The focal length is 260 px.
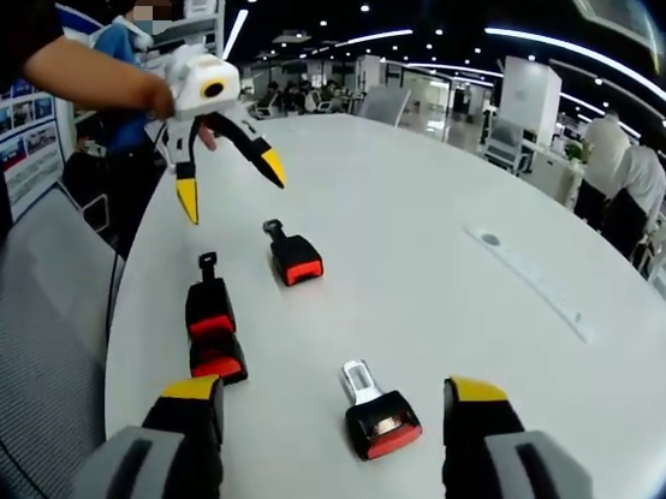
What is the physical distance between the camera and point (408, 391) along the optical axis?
0.194m

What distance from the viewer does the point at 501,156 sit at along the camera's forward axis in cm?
224.3

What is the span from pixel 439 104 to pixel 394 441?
22.183ft

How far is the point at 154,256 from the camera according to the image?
0.341 metres

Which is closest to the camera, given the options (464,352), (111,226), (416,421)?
(416,421)

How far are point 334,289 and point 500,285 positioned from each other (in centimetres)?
23.8

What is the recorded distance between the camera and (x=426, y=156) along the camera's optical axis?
798 millimetres

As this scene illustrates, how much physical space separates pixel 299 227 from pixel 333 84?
6.245 m

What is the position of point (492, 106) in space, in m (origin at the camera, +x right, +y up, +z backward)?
(3.477, 3.199, -4.080)

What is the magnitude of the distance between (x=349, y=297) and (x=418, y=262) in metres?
0.120

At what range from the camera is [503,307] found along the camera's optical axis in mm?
270

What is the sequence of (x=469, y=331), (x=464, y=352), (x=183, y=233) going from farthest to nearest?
(x=183, y=233), (x=469, y=331), (x=464, y=352)

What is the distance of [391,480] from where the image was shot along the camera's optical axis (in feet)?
0.421

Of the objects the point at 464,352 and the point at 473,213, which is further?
the point at 473,213

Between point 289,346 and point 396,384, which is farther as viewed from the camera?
point 289,346

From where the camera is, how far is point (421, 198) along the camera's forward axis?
0.509m

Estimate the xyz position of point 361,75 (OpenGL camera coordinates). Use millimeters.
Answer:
(742, 4442, -5304)

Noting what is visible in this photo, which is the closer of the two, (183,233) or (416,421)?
(416,421)

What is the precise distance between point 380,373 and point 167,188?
0.695 m

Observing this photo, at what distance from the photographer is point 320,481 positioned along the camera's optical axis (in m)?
0.129

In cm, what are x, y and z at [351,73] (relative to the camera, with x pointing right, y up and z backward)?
(50.8, 452.9, -537.2)

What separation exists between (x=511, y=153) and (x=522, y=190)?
217.5 centimetres

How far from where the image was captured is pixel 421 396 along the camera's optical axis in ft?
0.620
